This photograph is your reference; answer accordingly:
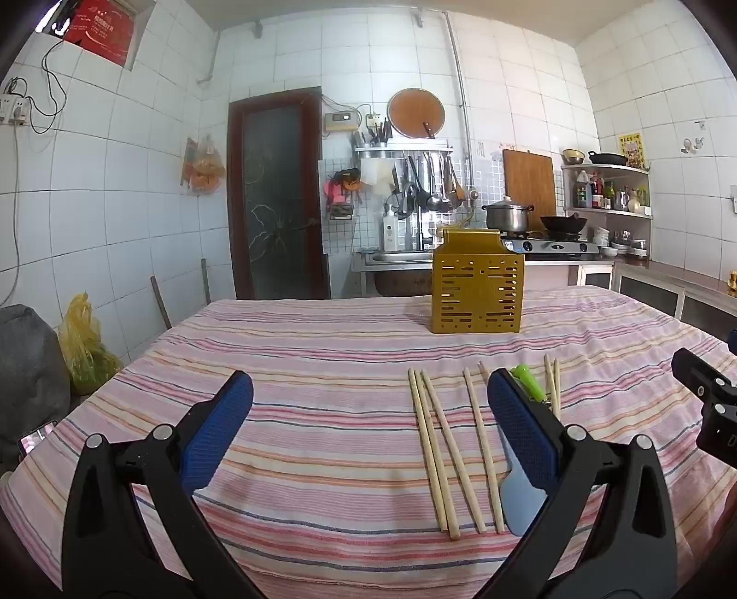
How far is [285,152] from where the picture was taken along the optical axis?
160.7 cm

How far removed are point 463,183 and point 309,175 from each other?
3.172 ft

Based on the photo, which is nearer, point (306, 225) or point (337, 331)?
point (337, 331)

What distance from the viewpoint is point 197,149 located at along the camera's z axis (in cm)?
149.6

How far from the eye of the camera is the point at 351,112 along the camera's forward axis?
1.507m

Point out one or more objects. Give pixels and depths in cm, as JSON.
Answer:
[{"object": "yellow holder", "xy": [478, 295], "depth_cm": 42.8}, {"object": "striped bench", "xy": [300, 368], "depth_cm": 34.9}]

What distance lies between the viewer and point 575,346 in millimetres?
335

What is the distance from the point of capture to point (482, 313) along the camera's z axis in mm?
433

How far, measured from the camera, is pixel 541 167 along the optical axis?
1.617m

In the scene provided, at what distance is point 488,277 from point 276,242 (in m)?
1.574

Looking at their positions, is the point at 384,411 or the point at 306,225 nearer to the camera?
the point at 384,411

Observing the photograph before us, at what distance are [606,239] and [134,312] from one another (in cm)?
298.7

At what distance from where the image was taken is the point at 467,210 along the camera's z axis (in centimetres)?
167.2

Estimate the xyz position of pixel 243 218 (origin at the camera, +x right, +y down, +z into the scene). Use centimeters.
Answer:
(-82.1, -49.1, 169.8)

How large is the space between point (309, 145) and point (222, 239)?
2.777 ft

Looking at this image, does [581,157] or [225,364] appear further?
[581,157]

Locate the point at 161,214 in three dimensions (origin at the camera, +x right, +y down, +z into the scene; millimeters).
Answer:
(-1164, -445, 1249)

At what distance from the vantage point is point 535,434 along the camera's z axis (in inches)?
2.46
